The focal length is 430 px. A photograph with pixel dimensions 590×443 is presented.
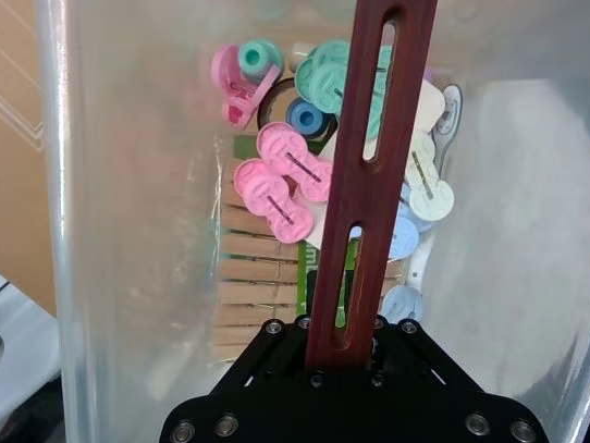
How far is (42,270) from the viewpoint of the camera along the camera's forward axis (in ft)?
1.469

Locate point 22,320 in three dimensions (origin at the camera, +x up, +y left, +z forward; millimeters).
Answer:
(-148, 407, 640)

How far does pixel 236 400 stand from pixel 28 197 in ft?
1.322

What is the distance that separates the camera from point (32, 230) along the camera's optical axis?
43.5 cm

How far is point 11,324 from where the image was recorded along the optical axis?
2.043 ft

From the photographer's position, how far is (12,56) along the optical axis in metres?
0.391

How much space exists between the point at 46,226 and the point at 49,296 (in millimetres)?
78

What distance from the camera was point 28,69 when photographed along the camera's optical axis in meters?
0.395

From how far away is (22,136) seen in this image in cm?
41.1

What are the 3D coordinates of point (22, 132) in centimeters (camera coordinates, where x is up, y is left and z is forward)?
(8.4, 25.7, 41.0)

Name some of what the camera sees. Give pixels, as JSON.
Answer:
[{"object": "handle bar", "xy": [370, 169]}]

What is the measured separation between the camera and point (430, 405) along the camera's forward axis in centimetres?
11.2

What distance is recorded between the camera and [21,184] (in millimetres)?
423
